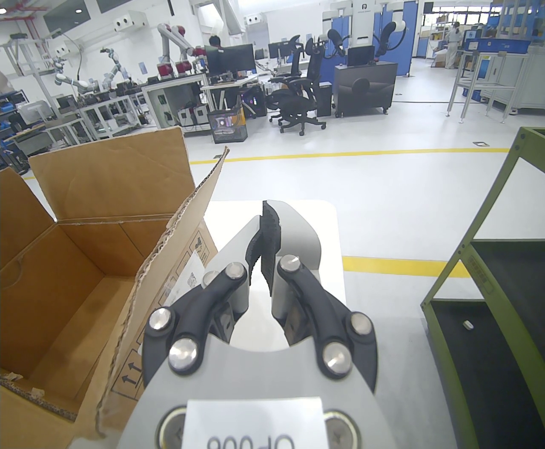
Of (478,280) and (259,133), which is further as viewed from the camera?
(259,133)

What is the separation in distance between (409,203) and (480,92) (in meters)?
3.78

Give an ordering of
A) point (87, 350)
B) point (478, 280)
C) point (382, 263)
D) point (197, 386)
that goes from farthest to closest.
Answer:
point (382, 263) > point (478, 280) > point (87, 350) > point (197, 386)

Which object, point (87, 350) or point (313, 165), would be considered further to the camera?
point (313, 165)

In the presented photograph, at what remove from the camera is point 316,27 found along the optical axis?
14.280 feet

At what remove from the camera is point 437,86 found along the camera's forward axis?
380.3 cm

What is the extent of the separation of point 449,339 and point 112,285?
3.440ft

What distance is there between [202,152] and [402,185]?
2429mm

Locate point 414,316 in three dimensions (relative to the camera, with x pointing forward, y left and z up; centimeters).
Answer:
(85.4, -65.4, -43.3)

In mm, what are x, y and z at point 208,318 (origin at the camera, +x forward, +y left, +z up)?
(70, 20, -35)

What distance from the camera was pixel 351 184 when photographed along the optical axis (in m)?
1.75

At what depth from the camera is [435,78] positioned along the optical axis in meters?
4.22

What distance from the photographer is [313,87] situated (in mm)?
2835

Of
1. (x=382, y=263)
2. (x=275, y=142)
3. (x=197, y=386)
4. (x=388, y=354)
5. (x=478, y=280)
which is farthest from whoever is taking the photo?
(x=275, y=142)

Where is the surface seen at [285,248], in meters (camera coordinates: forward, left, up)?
(0.102, -0.010, -0.016)

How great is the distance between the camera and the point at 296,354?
0.06m

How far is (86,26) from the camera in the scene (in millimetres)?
4221

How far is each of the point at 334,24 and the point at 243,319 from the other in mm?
4266

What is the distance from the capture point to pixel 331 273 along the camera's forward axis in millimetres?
377

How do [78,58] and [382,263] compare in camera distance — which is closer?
[382,263]

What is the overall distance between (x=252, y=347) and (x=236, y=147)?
276.2 centimetres

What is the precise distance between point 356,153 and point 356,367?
96.17 inches

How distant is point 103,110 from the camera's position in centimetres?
407.6
